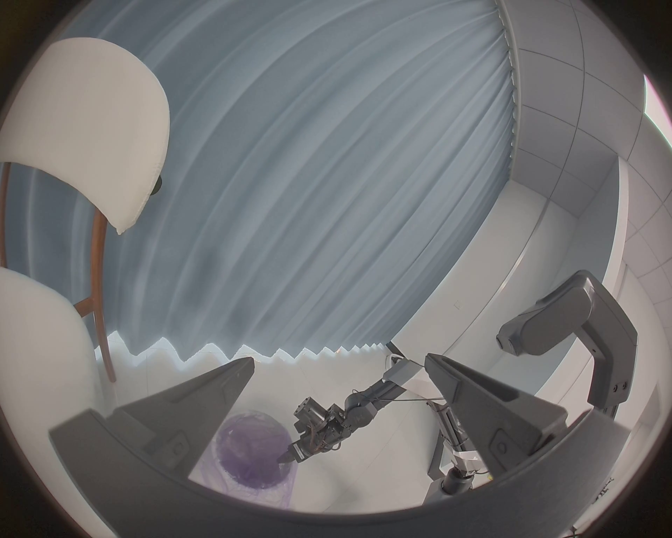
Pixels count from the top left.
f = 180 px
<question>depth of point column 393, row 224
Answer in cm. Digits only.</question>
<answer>81.5</answer>
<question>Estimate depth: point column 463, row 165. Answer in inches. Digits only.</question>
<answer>33.5</answer>
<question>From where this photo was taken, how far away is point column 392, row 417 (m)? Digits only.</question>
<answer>1.031</answer>
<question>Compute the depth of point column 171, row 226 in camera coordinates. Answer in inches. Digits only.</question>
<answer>14.0</answer>
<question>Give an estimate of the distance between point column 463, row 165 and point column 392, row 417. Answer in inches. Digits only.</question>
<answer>67.9</answer>
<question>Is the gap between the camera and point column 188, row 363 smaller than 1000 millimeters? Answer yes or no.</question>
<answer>Yes</answer>
